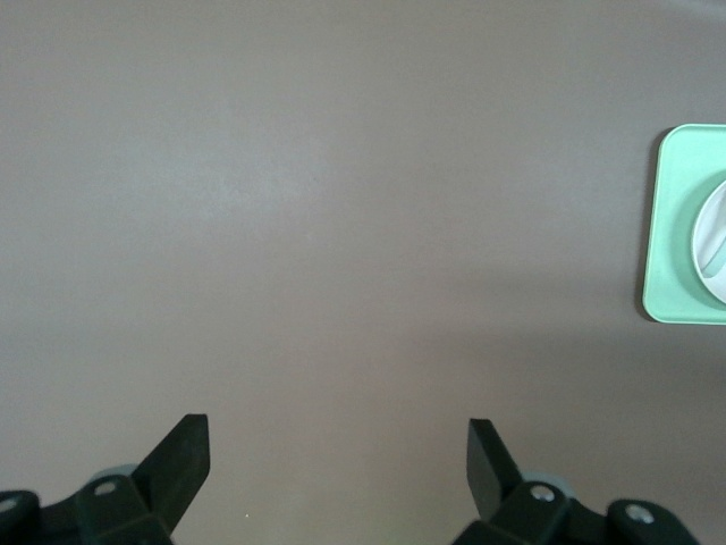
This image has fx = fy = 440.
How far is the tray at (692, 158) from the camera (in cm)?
59.3
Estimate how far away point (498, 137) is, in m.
0.590
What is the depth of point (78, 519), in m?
0.098
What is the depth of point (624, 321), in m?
0.614
